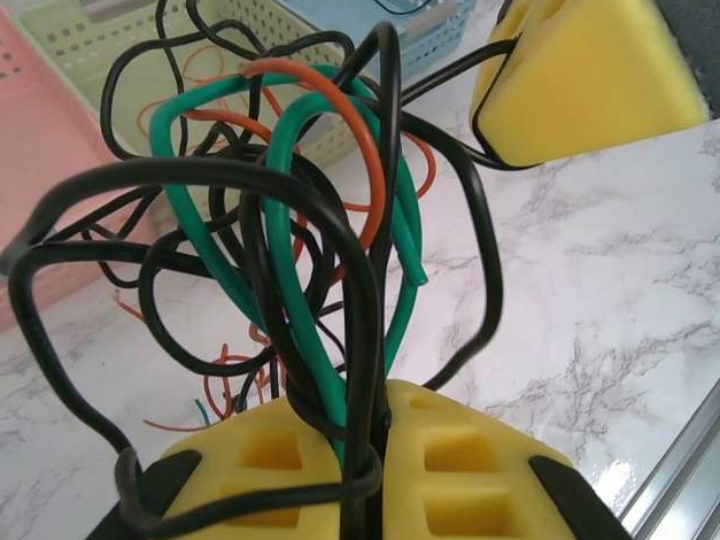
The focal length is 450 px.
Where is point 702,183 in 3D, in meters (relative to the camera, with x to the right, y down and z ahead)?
(0.363, -0.092, 0.469)

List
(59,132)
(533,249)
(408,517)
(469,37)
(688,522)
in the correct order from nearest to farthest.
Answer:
1. (408,517)
2. (688,522)
3. (533,249)
4. (59,132)
5. (469,37)

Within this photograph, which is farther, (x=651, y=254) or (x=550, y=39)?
(x=651, y=254)

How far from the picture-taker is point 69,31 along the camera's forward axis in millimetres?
448

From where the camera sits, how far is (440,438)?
0.235ft

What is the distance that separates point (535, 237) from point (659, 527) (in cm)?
24.3

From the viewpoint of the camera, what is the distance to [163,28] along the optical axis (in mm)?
511

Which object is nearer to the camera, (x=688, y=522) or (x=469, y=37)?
(x=688, y=522)

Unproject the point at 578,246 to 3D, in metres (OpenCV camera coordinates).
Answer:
(0.206, -0.022, 0.420)

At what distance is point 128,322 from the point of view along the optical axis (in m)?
0.36

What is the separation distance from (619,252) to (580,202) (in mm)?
62

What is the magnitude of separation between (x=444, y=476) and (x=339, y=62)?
0.42m

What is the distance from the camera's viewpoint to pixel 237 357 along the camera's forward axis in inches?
13.74

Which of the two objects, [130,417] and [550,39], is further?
[130,417]

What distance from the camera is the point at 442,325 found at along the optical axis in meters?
0.37

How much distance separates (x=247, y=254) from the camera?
0.07m

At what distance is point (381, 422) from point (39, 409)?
1.157 feet

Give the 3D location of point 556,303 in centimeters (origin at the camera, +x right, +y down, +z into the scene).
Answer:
(17.1, 3.0, 38.9)

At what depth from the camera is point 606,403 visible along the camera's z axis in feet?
1.14

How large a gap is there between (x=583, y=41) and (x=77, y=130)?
50.4 centimetres

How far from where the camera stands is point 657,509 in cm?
31.1

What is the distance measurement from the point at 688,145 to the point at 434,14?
0.32 metres

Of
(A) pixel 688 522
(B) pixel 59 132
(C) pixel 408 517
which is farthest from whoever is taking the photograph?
(B) pixel 59 132
